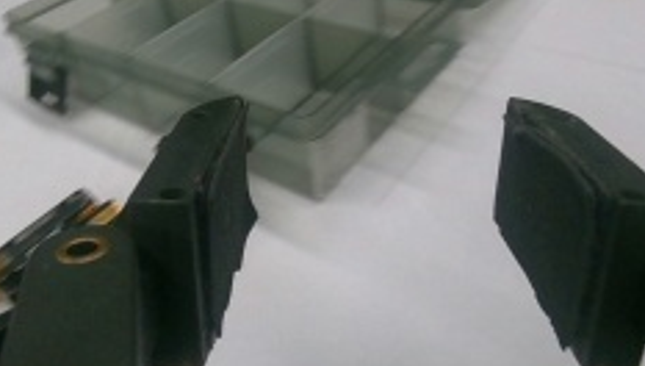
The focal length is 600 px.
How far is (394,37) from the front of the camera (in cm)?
24.4

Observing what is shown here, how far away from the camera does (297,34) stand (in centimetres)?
26.2

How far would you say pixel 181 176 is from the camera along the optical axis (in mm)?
77

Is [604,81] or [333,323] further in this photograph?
[604,81]

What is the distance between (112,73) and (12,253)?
8.7 cm

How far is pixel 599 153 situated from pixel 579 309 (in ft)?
0.069

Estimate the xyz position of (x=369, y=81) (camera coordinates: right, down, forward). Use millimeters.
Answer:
(18, -39, 227)

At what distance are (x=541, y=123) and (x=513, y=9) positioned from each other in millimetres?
269

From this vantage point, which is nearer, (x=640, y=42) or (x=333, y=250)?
(x=333, y=250)

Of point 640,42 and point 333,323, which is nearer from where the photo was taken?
point 333,323

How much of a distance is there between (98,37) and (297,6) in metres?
0.109

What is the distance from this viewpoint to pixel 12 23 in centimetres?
29.4

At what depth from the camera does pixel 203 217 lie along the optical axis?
75 millimetres

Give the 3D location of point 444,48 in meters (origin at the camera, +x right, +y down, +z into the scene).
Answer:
(0.051, -0.056, 0.247)

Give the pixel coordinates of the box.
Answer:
[253,31]

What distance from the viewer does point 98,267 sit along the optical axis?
2.64 inches

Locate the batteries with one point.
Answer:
(37, 242)

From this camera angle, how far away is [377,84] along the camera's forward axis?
23.0 cm

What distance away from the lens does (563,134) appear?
88 mm
